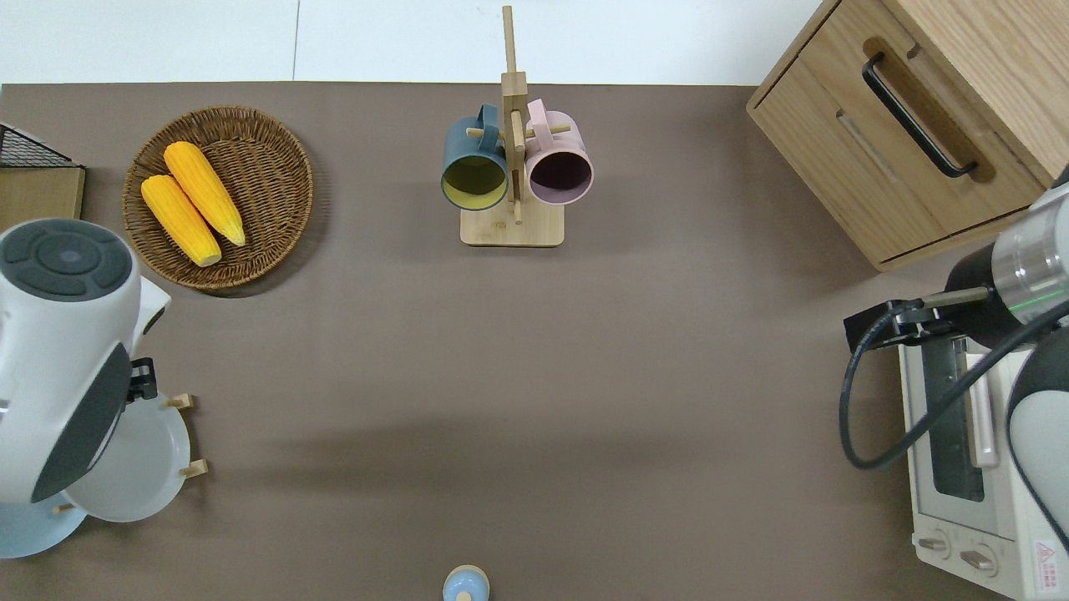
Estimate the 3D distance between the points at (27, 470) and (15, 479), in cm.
0.8
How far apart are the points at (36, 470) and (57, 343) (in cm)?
7.5
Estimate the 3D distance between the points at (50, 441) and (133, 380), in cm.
25.6
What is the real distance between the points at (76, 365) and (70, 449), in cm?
5.1
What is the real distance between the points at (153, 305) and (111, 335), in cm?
13.2
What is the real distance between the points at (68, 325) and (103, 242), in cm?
6.0
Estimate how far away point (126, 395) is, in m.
0.594
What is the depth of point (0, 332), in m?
0.336
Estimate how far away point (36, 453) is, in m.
0.341
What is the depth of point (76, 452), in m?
0.359
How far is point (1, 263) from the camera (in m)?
0.338
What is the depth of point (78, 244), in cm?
36.8
